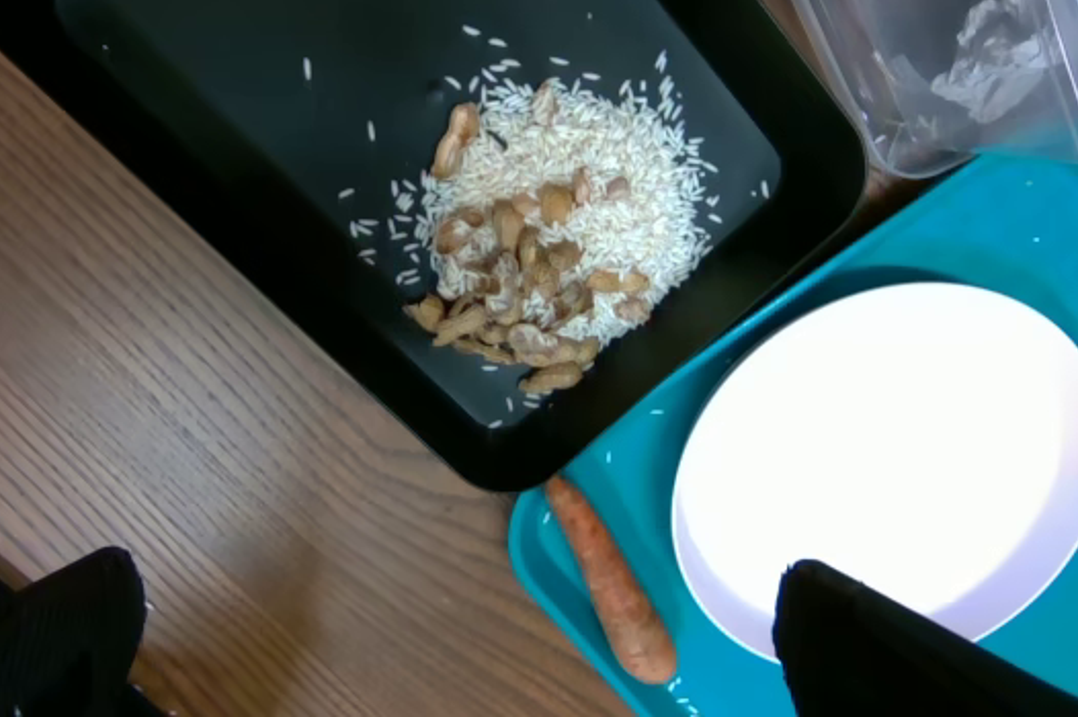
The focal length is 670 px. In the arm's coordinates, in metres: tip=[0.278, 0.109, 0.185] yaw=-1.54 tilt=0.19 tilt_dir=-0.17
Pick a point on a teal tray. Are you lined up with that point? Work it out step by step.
Teal tray: at (1007, 232)
Where the gripper would land: (441, 315)
Gap right in the picture ≈ 0.233 m
Gap up in the picture ≈ 0.036 m
Picture right, in the arm's axes = (cos(yaw), sin(yaw)) = (cos(-1.54), sin(-1.54)) = (0.031, -1.000)
Picture up, in the arm's axes = (-sin(yaw), cos(yaw)) = (1.000, 0.031)
Move = gap right × picture right + gap up × picture up = 0.233 × (0.031, -1.000) + 0.036 × (1.000, 0.031) = (0.043, -0.232) m
Goal = tip + move = (0.278, 0.109) + (0.043, -0.232) = (0.321, -0.123) m
Length of the move = √(0.043² + (-0.232)²) = 0.236 m
Lined up (within 0.02 m)? 0.236 ≥ 0.02, so no
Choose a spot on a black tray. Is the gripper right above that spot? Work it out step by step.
Black tray: at (164, 60)
Where the gripper would land: (441, 315)
Gap right in the picture ≈ -0.104 m
Gap up in the picture ≈ 0.094 m
Picture right, in the arm's axes = (cos(yaw), sin(yaw)) = (cos(-1.54), sin(-1.54)) = (0.031, -1.000)
Picture up, in the arm's axes = (-sin(yaw), cos(yaw)) = (1.000, 0.031)
Move = gap right × picture right + gap up × picture up = -0.104 × (0.031, -1.000) + 0.094 × (1.000, 0.031) = (0.091, 0.107) m
Goal = tip + move = (0.278, 0.109) + (0.091, 0.107) = (0.369, 0.216) m
Length of the move = √(0.091² + 0.107²) = 0.140 m
Lined up (within 0.02 m)? 0.140 ≥ 0.02, so no
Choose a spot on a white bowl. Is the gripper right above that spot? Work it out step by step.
White bowl: at (898, 451)
Where the gripper would land: (441, 315)
Gap right in the picture ≈ 0.206 m
Gap up in the picture ≈ -0.063 m
Picture right, in the arm's axes = (cos(yaw), sin(yaw)) = (cos(-1.54), sin(-1.54)) = (0.031, -1.000)
Picture up, in the arm's axes = (-sin(yaw), cos(yaw)) = (1.000, 0.031)
Move = gap right × picture right + gap up × picture up = 0.206 × (0.031, -1.000) + (-0.063) × (1.000, 0.031) = (-0.057, -0.208) m
Goal = tip + move = (0.278, 0.109) + (-0.057, -0.208) = (0.221, -0.099) m
Length of the move = √((-0.057)² + (-0.208)²) = 0.216 m
Lined up (within 0.02 m)? 0.216 ≥ 0.02, so no
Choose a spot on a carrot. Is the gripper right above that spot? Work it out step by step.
Carrot: at (644, 646)
Where the gripper would land: (441, 315)
Gap right in the picture ≈ 0.090 m
Gap up in the picture ≈ -0.148 m
Picture right, in the arm's axes = (cos(yaw), sin(yaw)) = (cos(-1.54), sin(-1.54)) = (0.031, -1.000)
Picture up, in the arm's axes = (-sin(yaw), cos(yaw)) = (1.000, 0.031)
Move = gap right × picture right + gap up × picture up = 0.090 × (0.031, -1.000) + (-0.148) × (1.000, 0.031) = (-0.145, -0.095) m
Goal = tip + move = (0.278, 0.109) + (-0.145, -0.095) = (0.133, 0.014) m
Length of the move = √((-0.145)² + (-0.095)²) = 0.173 m
Lined up (within 0.02 m)? 0.173 ≥ 0.02, so no
